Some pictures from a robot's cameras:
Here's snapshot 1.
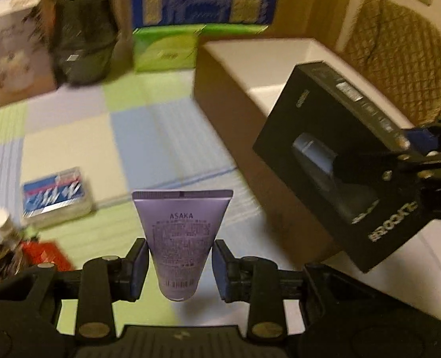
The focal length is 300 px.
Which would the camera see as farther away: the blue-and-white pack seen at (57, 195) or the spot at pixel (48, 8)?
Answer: the spot at pixel (48, 8)
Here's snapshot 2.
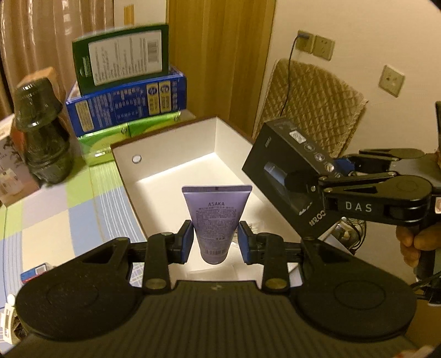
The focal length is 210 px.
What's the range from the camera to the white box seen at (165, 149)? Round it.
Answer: about 43 cm
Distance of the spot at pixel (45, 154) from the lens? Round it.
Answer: about 34 cm
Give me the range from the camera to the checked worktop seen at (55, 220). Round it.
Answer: about 34 cm
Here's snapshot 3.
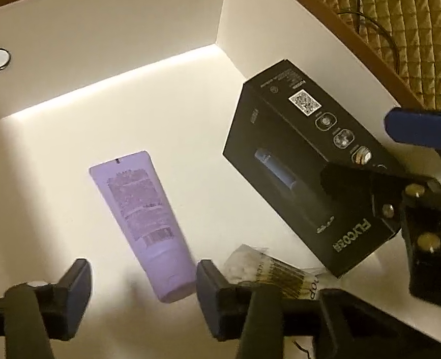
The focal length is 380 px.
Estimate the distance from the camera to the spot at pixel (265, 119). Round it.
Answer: about 23 cm
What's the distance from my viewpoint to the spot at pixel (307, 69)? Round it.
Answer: about 26 cm
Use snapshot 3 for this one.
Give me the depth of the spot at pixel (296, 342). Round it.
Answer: about 22 cm
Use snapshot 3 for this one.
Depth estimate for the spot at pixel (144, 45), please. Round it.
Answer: about 30 cm
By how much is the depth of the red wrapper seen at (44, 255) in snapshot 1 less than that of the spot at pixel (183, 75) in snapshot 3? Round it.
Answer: 7 cm
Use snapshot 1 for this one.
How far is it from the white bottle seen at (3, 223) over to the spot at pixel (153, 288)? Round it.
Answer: about 18 cm
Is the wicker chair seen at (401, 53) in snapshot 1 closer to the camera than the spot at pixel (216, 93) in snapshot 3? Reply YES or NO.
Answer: NO
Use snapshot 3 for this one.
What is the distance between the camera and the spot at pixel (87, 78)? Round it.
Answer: about 29 cm
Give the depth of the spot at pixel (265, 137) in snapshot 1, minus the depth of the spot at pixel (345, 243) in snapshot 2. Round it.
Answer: -41 cm
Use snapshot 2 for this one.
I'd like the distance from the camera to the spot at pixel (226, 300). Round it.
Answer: about 5 cm
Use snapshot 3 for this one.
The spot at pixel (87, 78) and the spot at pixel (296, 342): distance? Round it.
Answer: about 26 cm
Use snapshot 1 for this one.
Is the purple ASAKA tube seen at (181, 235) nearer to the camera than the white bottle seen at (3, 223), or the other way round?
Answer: the purple ASAKA tube
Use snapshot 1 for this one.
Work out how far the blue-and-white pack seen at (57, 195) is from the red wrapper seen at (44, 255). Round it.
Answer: about 8 cm
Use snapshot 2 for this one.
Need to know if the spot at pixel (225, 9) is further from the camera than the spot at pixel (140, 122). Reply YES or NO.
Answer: YES
